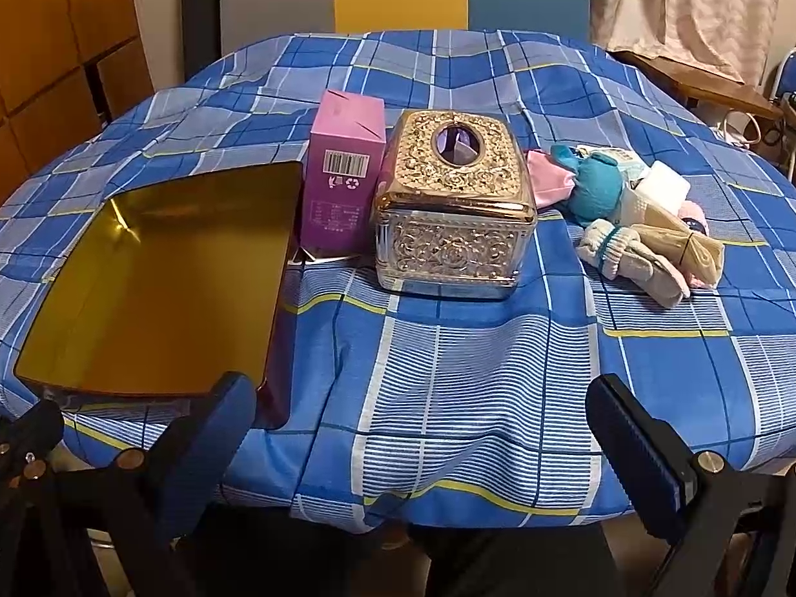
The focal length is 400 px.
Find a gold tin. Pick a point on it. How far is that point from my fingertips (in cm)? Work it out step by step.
Where the fingertips would meet: at (423, 366), depth ≈ 12.9 cm
Gold tin: at (453, 206), depth ≈ 27.4 cm
Forward = object depth - fingertip depth = 27.4 - 12.9 = 14.5 cm
Right of the fingertips ≈ 2.2 cm
Down from the fingertips ≈ -7.2 cm
Total distance = √(forward² + right² + down²) = √(14.5² + 2.2² + (-7.2)²) = 16.3 cm
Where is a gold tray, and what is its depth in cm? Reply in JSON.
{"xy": [163, 299], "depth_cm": 33.2}
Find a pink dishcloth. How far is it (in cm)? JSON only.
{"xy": [550, 180], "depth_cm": 41.0}
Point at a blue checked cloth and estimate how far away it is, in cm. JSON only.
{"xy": [435, 413], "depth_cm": 24.1}
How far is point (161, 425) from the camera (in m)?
0.243
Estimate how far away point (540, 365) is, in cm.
27.3
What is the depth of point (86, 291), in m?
0.331
